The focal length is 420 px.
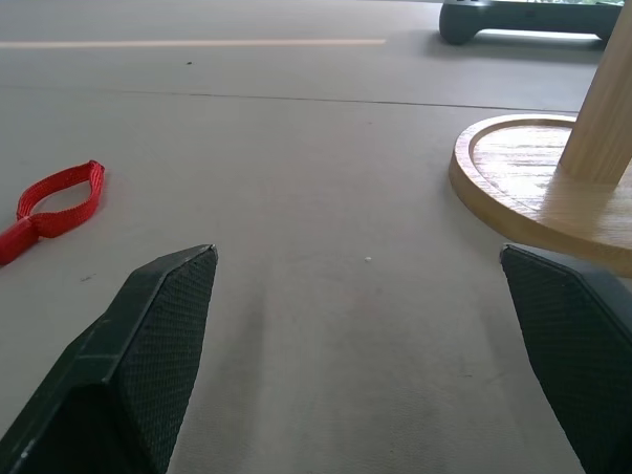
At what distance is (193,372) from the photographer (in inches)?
3.56

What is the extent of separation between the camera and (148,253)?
0.515ft

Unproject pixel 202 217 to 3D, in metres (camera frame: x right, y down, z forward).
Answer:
(-0.048, -0.008, 0.176)

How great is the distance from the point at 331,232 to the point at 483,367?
7.7cm

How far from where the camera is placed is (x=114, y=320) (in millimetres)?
65

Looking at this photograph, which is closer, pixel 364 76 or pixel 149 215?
pixel 149 215

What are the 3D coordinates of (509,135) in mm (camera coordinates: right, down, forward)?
(109, -57, 229)

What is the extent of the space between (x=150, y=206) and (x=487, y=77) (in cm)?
29.8

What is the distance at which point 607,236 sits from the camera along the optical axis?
0.155m

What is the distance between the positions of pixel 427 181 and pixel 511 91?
16.8cm

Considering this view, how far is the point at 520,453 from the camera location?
9.7 centimetres

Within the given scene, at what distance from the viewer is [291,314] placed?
13.4cm

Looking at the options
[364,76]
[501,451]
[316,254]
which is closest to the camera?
[501,451]

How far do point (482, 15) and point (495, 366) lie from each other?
376 mm

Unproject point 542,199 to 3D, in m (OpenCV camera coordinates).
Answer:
(0.098, -0.016, 0.176)

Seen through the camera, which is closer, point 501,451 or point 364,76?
point 501,451

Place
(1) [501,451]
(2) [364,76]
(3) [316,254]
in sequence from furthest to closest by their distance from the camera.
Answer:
(2) [364,76]
(3) [316,254]
(1) [501,451]

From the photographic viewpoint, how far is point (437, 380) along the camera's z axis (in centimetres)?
11.4

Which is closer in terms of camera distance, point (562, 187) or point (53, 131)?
point (562, 187)

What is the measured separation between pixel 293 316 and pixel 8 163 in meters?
0.184

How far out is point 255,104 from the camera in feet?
0.940

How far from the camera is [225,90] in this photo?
1.019ft

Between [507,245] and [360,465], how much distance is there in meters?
0.063
